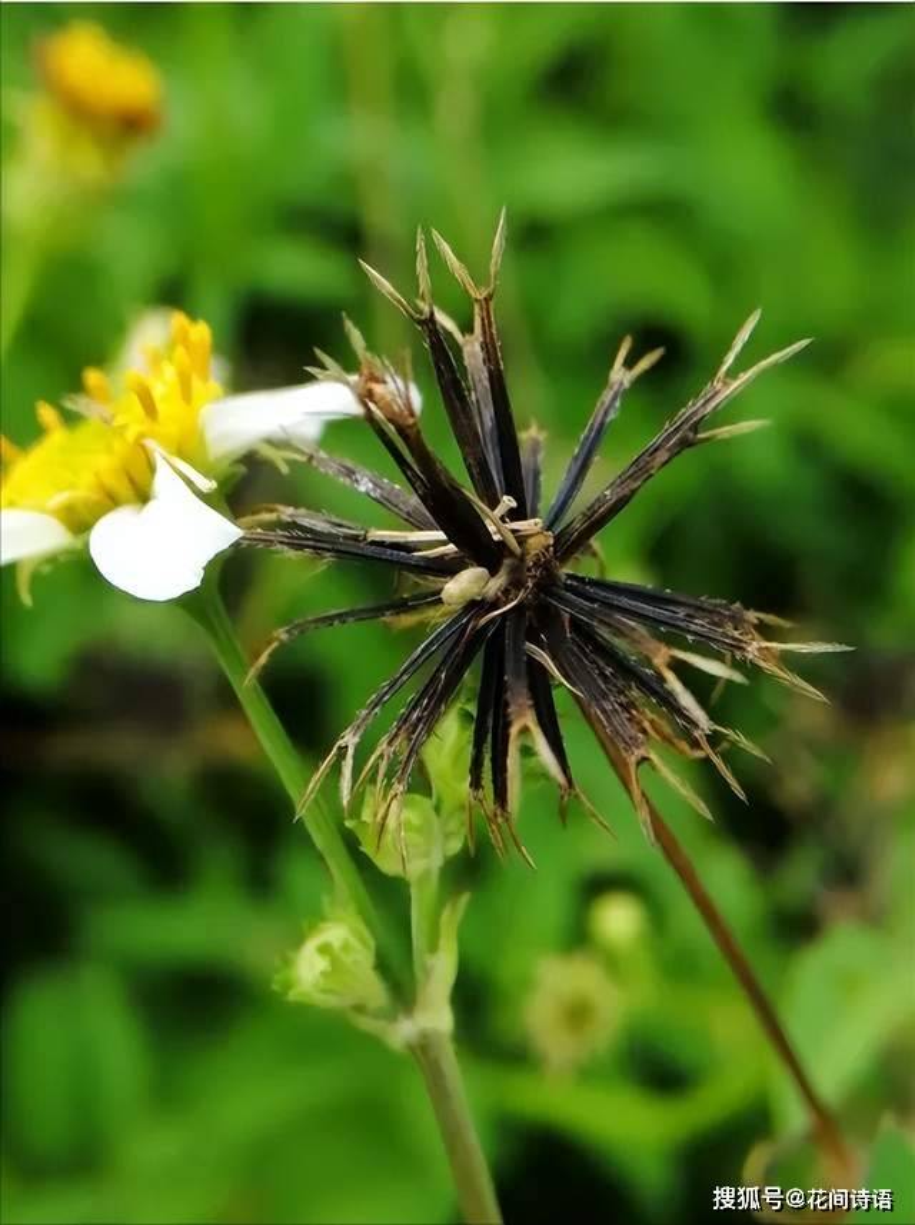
For this image, determine the depth of the surface at <857, 1012>.
(A) 78 mm
(B) 47 mm
(C) 129 mm
C

What's the range from the camera to the green stem at <356, 889>?
(A) 25 mm
(B) 86 mm
(C) 13 mm
(D) 46 mm
B

the depth at the thin brown stem at <754, 992>?
(A) 350 mm
(B) 91 mm
(C) 178 mm
(D) 687 mm
B

What's the z-distance of the spiky black barb at <521, 573> from the camera?
(A) 53 mm
(B) 126 mm
(C) 82 mm
C

Could you estimate how far the white flower petal at <278, 418> is from the camera?
(A) 54 mm
(B) 89 mm
(C) 148 mm
B

what depth is the surface at <366, 1008> at
(A) 89 mm
(B) 206 mm
(C) 136 mm
A

Based on this photo, what's the distance between the thin brown stem at <754, 992> and the green stem at <356, 889>?
(A) 36 mm
(B) 17 mm
B

